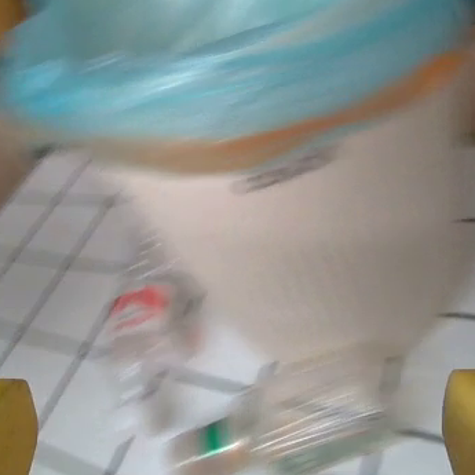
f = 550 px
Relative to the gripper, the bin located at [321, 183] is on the right.
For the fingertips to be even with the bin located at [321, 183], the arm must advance 17.9cm.
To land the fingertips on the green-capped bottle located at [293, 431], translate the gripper 5.0cm right, 26.5cm down and 22.1cm forward.
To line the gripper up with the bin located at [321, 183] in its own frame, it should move 4.6cm right and 4.0cm down.
